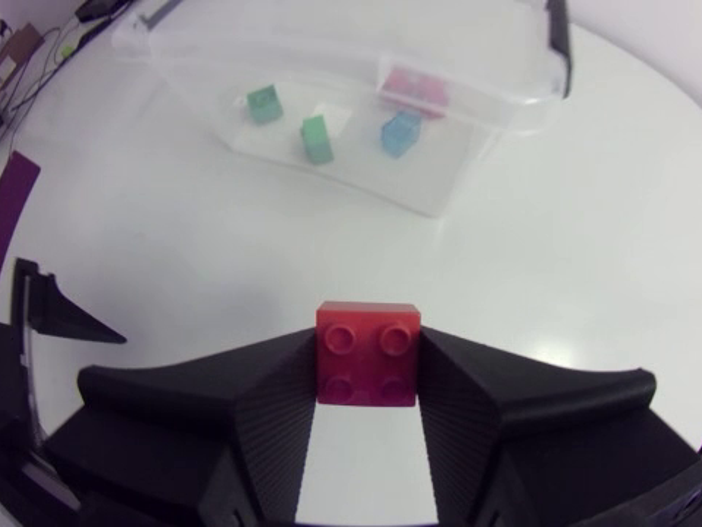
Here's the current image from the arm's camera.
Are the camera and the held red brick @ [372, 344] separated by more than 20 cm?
No.
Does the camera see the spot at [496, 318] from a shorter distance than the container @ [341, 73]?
No.
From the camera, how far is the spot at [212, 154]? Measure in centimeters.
31.8 cm.
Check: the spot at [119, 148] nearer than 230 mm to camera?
No.
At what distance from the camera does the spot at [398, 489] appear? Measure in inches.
8.6 in.
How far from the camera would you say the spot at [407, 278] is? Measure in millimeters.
263 mm.
